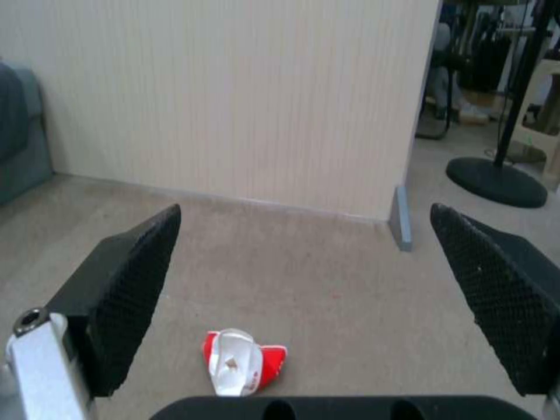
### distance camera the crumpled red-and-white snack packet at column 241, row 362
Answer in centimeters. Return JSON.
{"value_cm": 48.8}

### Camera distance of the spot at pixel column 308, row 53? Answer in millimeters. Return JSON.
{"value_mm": 831}

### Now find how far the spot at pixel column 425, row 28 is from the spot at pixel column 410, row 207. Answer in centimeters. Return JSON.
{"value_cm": 52.8}

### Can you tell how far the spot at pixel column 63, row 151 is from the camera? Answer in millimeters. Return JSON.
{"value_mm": 1059}

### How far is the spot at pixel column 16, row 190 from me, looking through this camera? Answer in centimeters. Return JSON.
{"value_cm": 93.7}

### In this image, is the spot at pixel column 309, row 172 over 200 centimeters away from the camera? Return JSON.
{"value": false}

